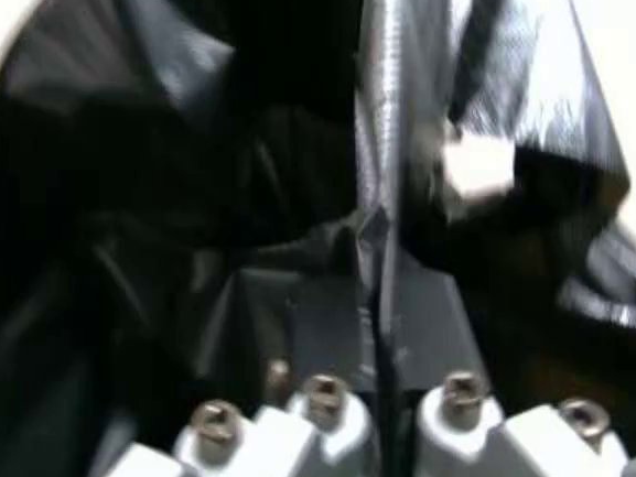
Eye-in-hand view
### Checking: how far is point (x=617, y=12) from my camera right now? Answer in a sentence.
The estimated depth of point (x=617, y=12) from the camera is 70.8 centimeters.

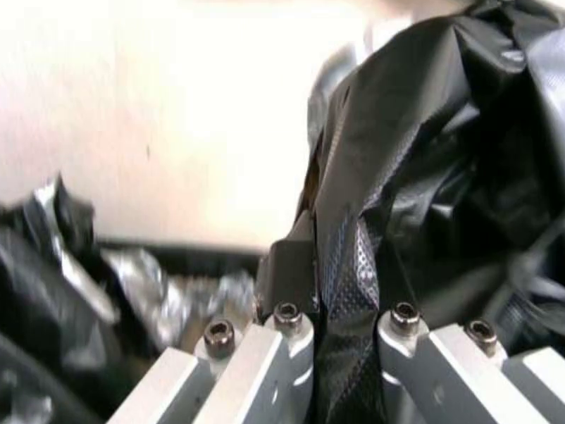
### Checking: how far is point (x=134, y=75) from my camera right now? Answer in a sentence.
The estimated depth of point (x=134, y=75) from the camera is 37.8 centimeters.

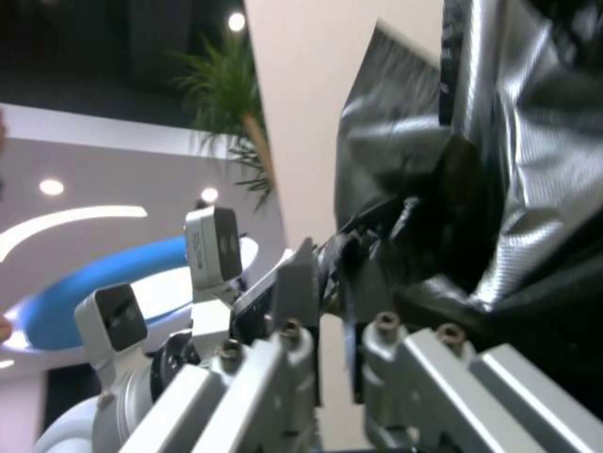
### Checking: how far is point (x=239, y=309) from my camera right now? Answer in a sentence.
The estimated depth of point (x=239, y=309) from the camera is 20.5 centimeters.

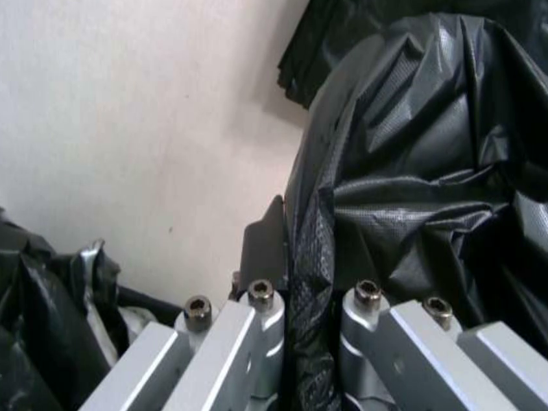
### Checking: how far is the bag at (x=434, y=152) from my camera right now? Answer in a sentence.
The estimated depth of the bag at (x=434, y=152) from the camera is 14.7 centimeters.

